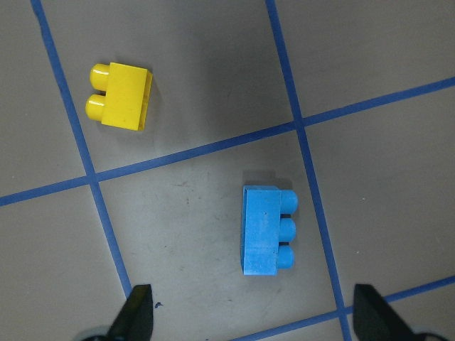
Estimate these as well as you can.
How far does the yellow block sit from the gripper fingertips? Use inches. Right now, the yellow block is 9.4 inches from the gripper tips.
